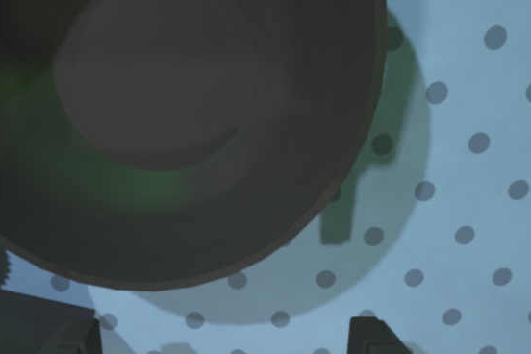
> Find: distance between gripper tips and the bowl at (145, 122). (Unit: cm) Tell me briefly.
Close to 8.1 cm.
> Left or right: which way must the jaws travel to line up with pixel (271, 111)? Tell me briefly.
Right.
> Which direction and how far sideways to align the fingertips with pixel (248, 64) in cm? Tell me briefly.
0.8 cm right, roughly.
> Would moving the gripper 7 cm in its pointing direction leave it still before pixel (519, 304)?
Nope.
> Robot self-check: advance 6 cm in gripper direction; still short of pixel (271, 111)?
Nope.
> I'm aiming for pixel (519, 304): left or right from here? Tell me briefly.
Right, I think.
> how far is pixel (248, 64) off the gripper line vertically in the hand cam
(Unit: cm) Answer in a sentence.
Moving 8.8 cm up aligns it.
